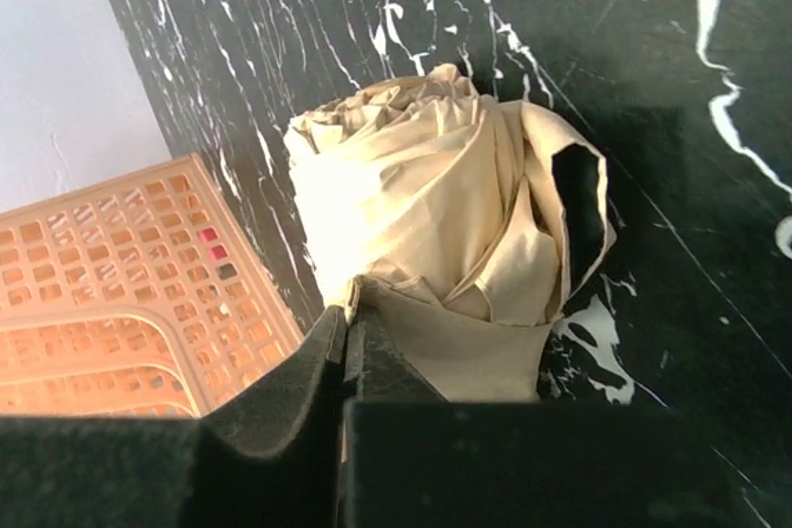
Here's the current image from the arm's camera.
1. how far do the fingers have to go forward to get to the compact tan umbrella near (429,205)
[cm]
0.7 centimeters.
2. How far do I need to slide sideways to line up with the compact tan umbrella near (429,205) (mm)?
Right: 19 millimeters.
